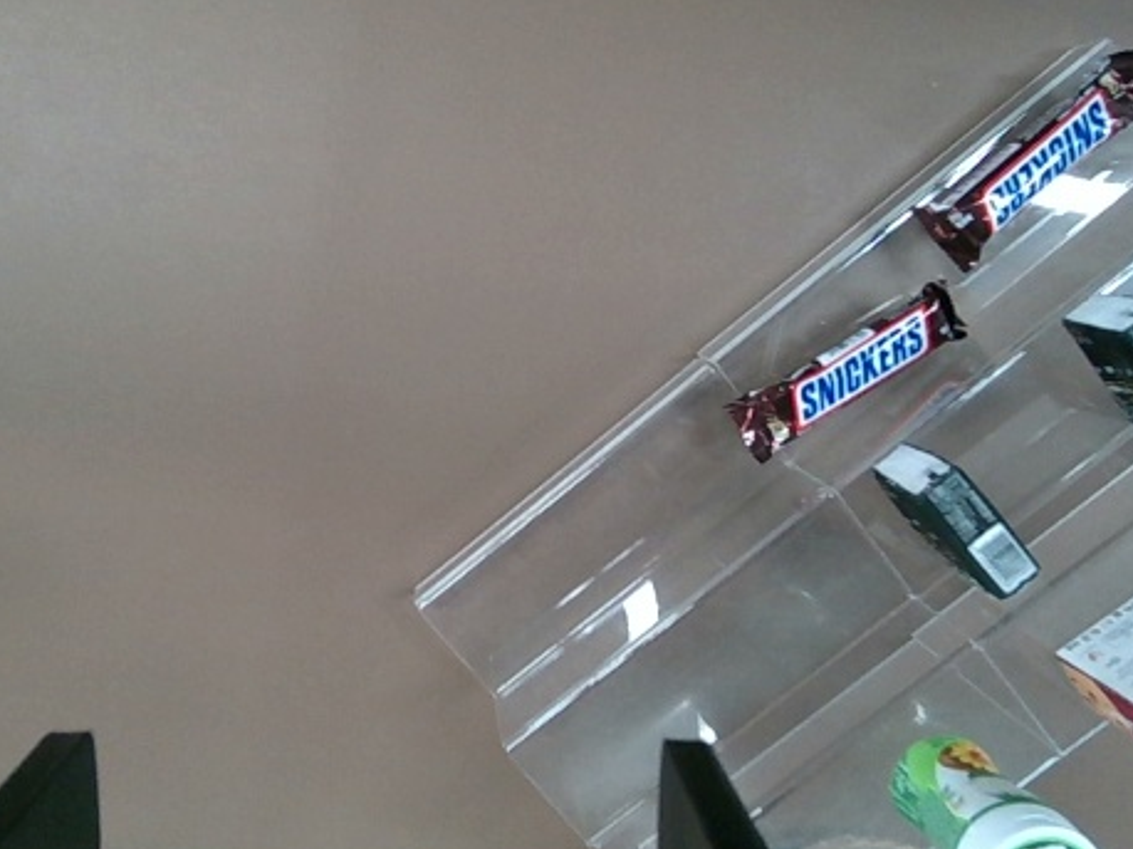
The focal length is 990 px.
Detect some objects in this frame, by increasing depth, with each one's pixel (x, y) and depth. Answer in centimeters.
1. small black box: [928, 491]; 46.8 cm
2. snickers chocolate bar: [884, 347]; 52.7 cm

